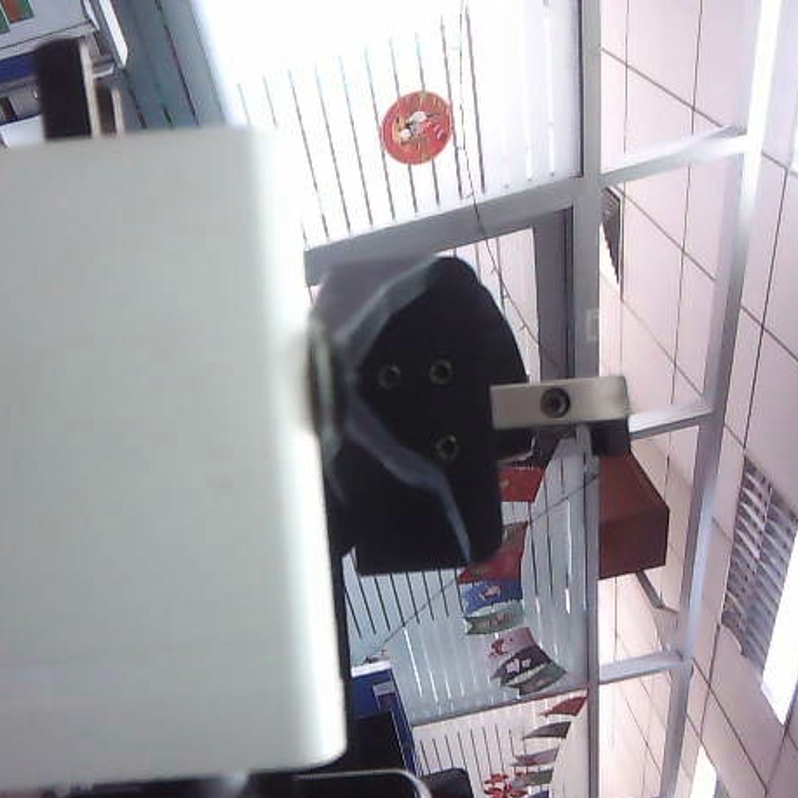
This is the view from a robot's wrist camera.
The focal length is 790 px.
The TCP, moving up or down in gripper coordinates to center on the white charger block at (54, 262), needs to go 5.6 centimetres up.
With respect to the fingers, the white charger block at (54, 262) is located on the left.
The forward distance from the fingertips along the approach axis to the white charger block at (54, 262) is 0.9 centimetres.
